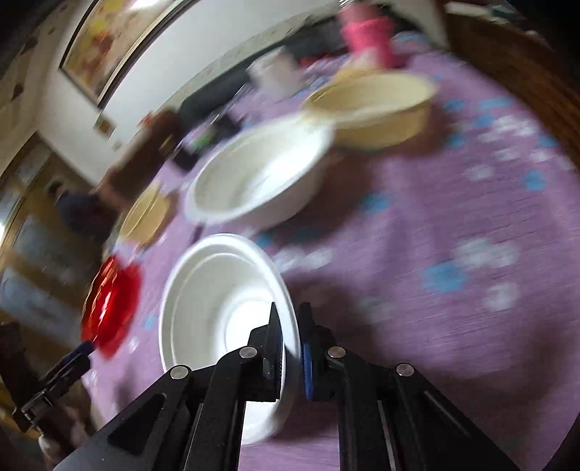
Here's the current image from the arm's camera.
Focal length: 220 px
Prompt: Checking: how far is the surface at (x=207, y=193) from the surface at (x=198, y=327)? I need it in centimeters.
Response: 14.3 cm

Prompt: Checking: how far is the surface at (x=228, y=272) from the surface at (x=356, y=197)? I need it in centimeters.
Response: 12.4 cm

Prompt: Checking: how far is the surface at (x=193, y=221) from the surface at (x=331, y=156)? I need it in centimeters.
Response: 21.3 cm

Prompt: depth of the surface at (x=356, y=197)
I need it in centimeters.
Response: 18.6 cm

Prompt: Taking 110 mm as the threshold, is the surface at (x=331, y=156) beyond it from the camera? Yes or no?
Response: Yes

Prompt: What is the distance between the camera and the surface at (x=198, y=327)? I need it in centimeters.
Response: 16.3 cm

